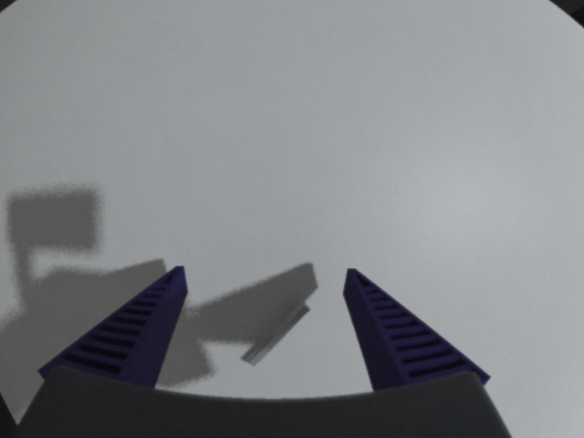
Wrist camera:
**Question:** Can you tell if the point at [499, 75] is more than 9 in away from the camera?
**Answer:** No

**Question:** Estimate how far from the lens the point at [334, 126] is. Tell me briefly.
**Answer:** The depth of the point at [334, 126] is 4.8 in.

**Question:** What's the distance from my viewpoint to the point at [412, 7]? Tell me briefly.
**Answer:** Measured from the camera, the point at [412, 7] is 4.8 in away.

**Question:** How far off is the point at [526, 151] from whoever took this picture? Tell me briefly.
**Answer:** The z-distance from the camera to the point at [526, 151] is 5.2 in.

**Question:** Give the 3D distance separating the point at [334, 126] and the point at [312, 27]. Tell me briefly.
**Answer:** The point at [334, 126] and the point at [312, 27] are 2.3 in apart.

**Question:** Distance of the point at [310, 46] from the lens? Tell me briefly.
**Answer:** The point at [310, 46] has a depth from the camera of 4.7 in.

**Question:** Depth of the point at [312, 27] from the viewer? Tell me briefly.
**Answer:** From where the picture was taken, the point at [312, 27] is about 4.7 in away.

